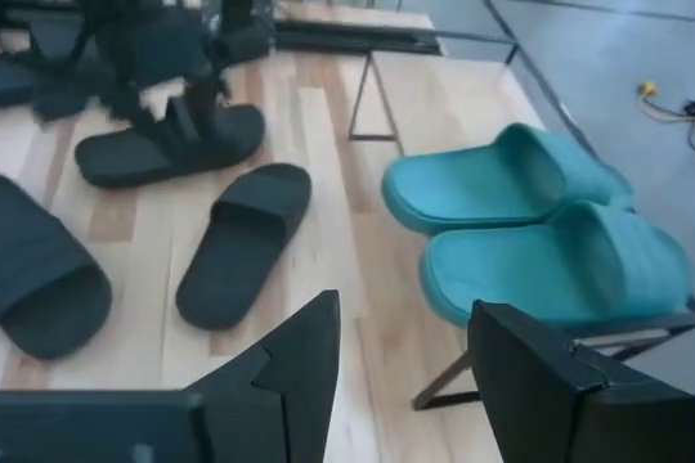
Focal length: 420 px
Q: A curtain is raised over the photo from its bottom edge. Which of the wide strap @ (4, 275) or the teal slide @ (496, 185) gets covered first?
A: the wide strap
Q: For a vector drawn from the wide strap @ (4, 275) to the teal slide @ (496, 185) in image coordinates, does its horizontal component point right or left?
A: right
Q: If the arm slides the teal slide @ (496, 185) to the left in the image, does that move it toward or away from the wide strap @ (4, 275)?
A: toward
